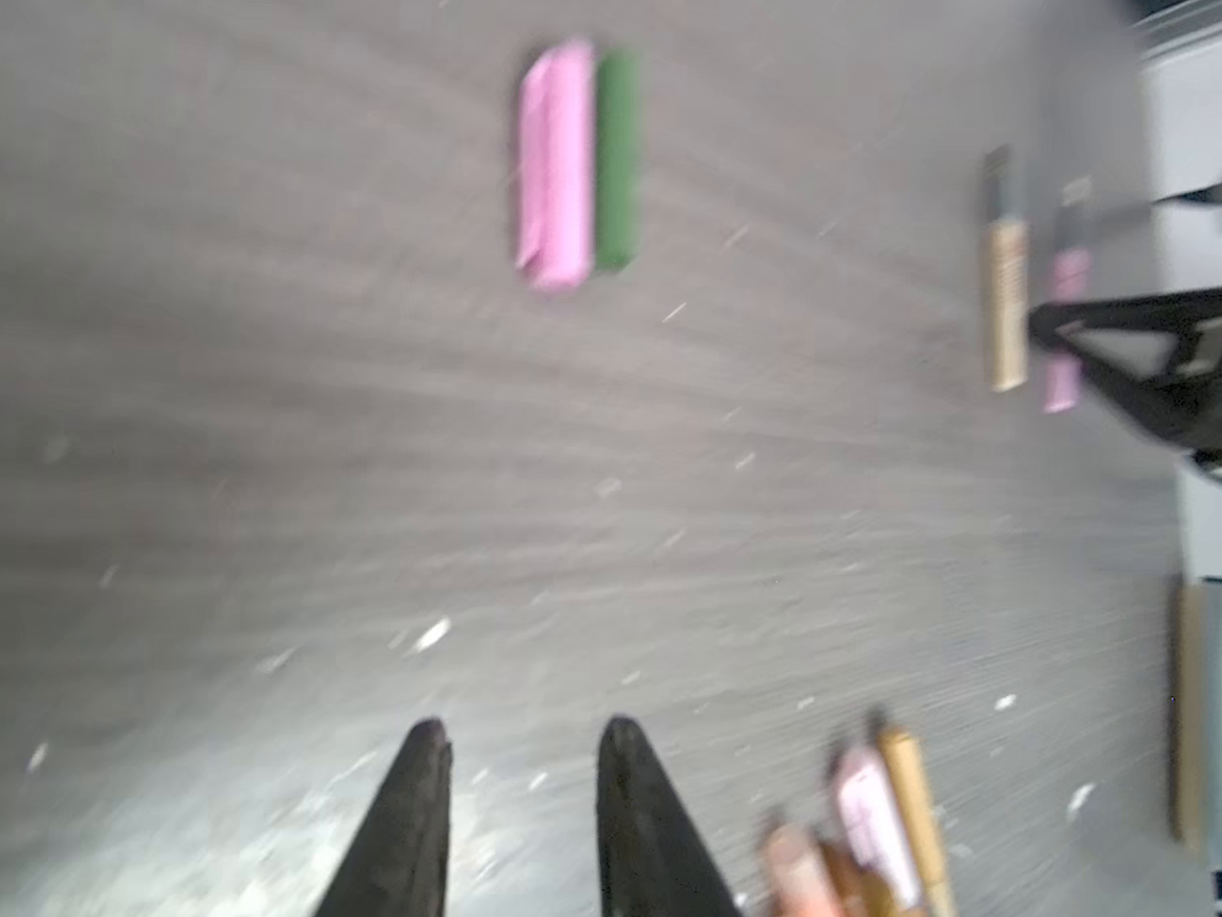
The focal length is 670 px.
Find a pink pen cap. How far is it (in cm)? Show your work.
Location: (558, 88)
Edges: (519, 165), (593, 165)
Span in pixels = 593 - 519 = 74 px
True span ≈ 1.9 cm
Depth = focal length × true span / span in pixels = 670 × 1.9 / 74 = 17.2 cm
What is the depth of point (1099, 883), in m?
0.381
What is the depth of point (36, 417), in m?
0.114
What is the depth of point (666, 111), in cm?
21.5
